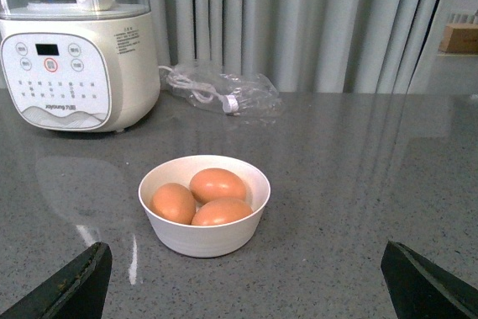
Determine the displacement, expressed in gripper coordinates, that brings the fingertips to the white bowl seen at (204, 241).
left: 0.6 inches, then down: 4.4 inches, then forward: 5.2 inches
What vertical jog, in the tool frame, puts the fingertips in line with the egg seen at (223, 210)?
down: 3.7 inches
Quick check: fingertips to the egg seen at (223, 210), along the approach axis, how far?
approx. 6.0 inches
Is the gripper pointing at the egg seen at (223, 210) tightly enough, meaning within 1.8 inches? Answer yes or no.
no
